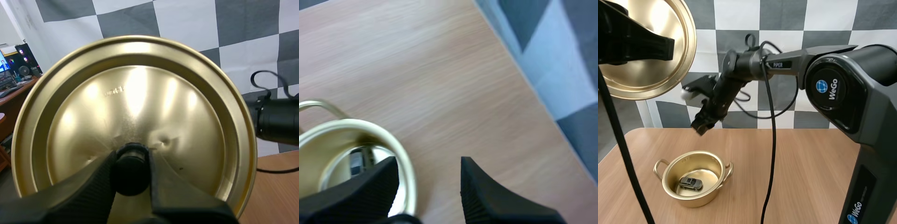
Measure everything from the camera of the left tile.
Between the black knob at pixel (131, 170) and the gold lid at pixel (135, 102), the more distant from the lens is the gold lid.
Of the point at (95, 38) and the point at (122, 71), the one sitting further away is the point at (95, 38).
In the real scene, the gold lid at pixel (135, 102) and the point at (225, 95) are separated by 3 inches, point to point.
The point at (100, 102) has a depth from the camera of 6 inches.
